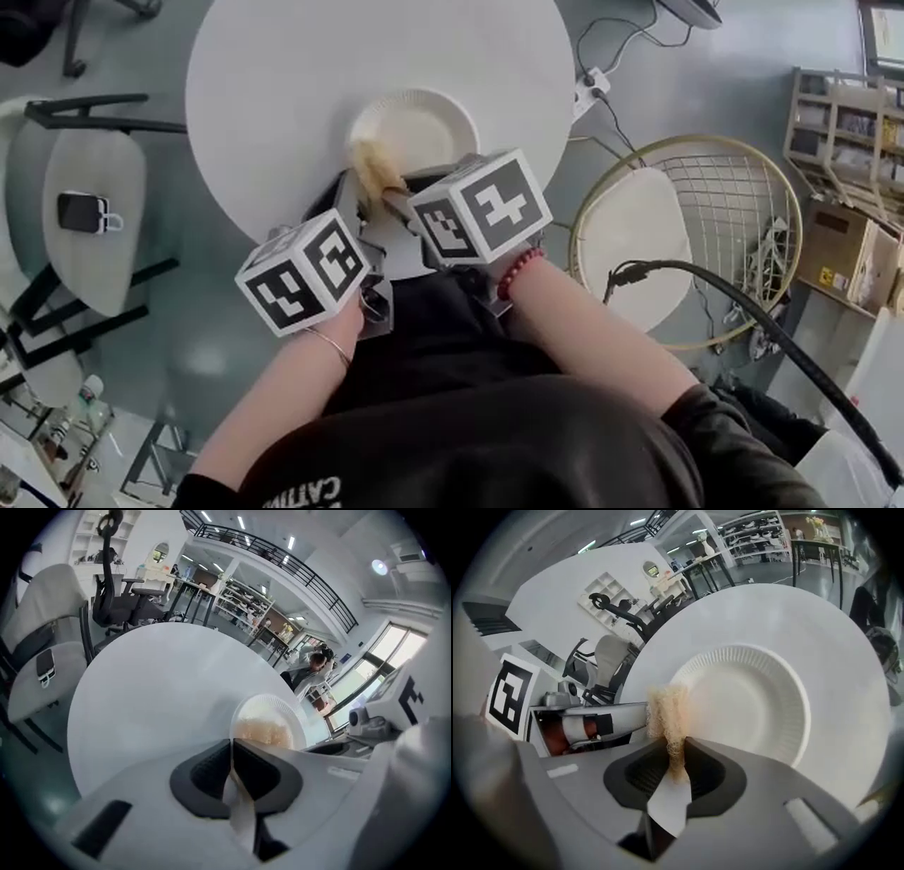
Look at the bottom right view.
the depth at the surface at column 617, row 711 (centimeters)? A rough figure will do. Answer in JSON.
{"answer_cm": 9}
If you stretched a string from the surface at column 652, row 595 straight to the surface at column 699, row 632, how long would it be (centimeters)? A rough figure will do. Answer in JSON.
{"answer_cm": 286}
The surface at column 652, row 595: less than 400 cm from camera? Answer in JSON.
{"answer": true}
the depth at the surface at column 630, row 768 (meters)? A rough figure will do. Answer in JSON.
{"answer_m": 0.05}
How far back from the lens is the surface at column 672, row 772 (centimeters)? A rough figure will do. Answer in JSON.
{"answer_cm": 10}
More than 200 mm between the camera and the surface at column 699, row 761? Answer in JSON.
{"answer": false}
